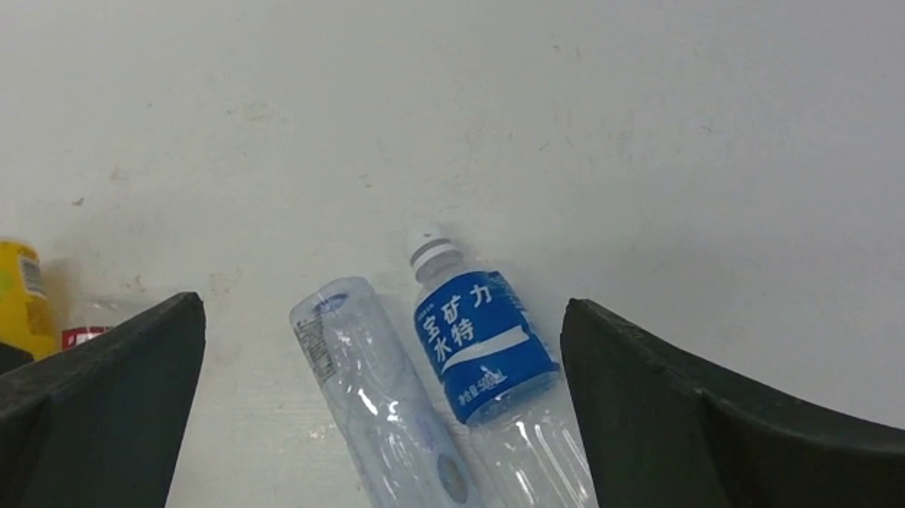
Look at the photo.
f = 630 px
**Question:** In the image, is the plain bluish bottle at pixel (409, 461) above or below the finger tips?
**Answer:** In the image, the plain bluish bottle at pixel (409, 461) is below the finger tips.

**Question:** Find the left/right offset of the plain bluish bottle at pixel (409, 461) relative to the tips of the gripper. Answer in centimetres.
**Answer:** For the plain bluish bottle at pixel (409, 461): 1.2 cm right.

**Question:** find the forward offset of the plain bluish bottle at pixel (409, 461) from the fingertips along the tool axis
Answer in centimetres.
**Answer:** Estimated 4.4 cm.

